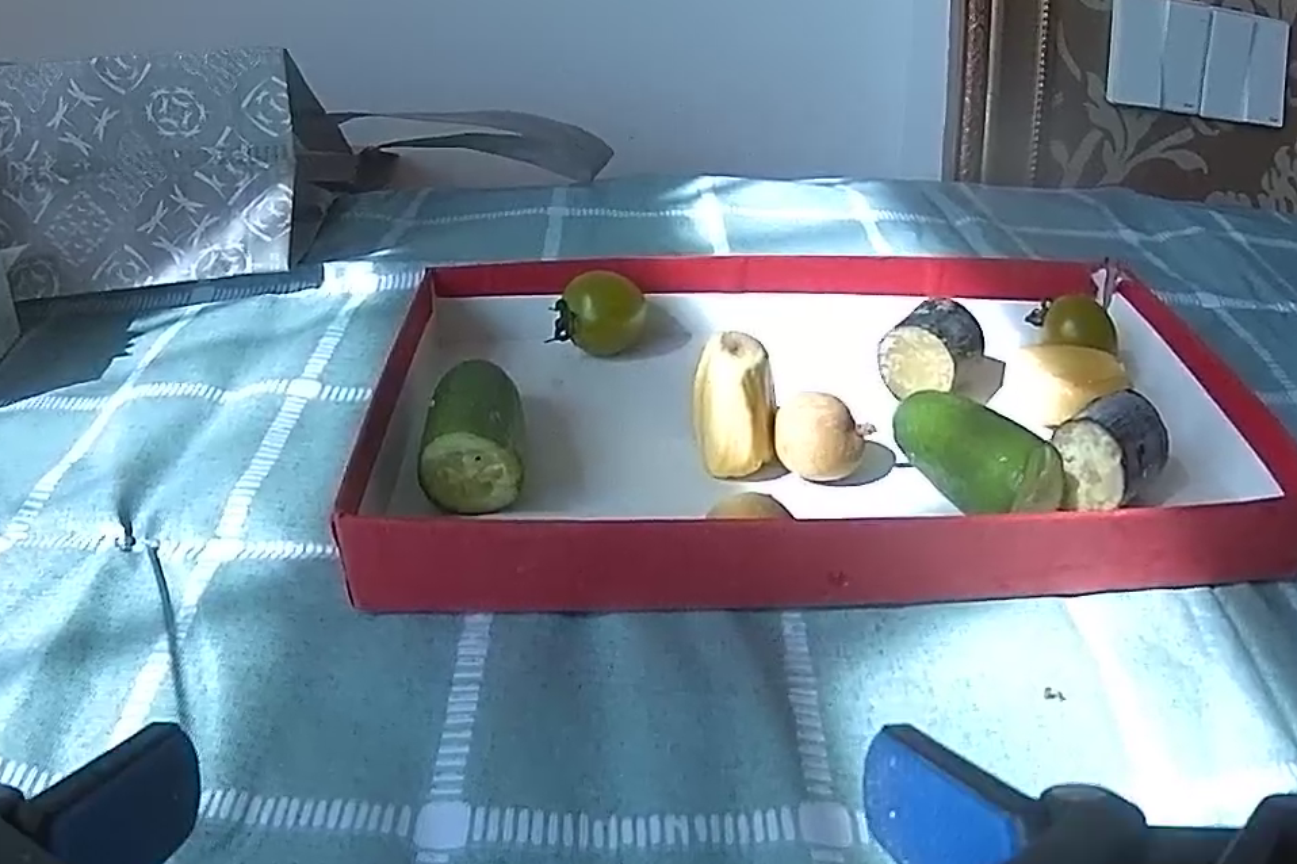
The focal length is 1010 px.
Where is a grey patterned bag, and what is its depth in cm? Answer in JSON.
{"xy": [92, 169], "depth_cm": 48.2}
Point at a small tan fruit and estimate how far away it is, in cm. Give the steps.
Location: (817, 436)
Edge pixels: (817, 482), (822, 391)
Size in pixels = √((822 − 817)² + (482 − 391)²) = 91 px
Real size ≈ 2.9 cm
Distance from the camera = focal length × real size ÷ size in pixels = 1010 × 2.9 ÷ 91 = 32.2 cm
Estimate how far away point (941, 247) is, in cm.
51.3
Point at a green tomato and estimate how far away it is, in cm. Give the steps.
Location: (603, 312)
Edge pixels: (560, 293), (642, 332)
Size in pixels = √((642 − 560)² + (332 − 293)²) = 91 px
Real size ≈ 3.6 cm
Distance from the camera = focal length × real size ÷ size in pixels = 1010 × 3.6 ÷ 91 = 40.0 cm
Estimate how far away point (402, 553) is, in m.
0.27
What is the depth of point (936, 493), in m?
0.32
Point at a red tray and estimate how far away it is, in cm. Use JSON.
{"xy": [823, 562], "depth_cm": 26.6}
